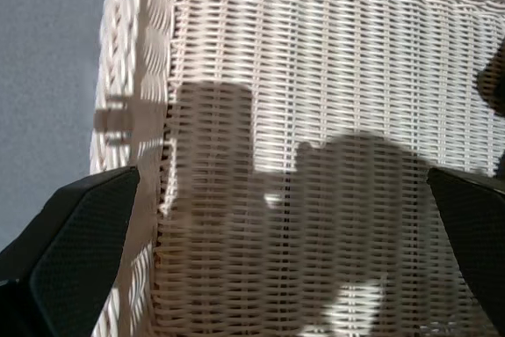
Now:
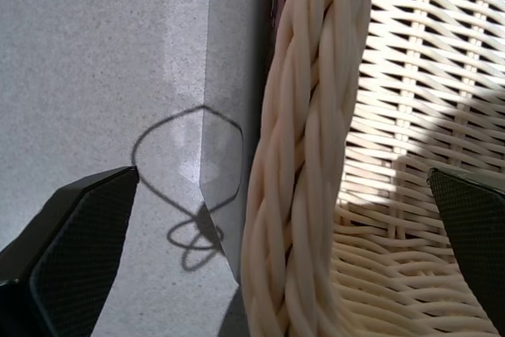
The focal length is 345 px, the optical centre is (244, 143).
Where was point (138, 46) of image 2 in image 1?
[63, 145]
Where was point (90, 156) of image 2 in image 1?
hidden
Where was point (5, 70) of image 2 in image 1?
out of view
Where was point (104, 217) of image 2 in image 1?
on the gripper
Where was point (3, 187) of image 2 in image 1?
out of view
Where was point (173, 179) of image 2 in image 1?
hidden
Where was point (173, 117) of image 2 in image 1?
hidden
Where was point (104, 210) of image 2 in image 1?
on the gripper
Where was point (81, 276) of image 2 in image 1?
on the gripper
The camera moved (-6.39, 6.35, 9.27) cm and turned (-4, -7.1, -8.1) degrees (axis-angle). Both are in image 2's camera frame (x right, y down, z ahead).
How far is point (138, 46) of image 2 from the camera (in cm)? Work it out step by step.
In image 1: (63, 145)
Lens distortion: small
With the camera's turn undone = (63, 145) rotated by (4, 7.1, 8.1) degrees = (117, 100)
Parallax in y = 100 - 46 = 54 px
Pixels from centre = 100 - 143 = -43 px
Depth = (focal length × move down - pixels from centre × move ahead) / parallax = (345 × 6.35 - (-43) × 9.27) / 54 = (2190.75 - (-398.61)) / 54 = 2589.36 / 54 = 48.0 cm
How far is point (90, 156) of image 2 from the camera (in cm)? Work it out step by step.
In image 1: hidden, so can't triangulate
Depth by eye ≈ 47.7 cm
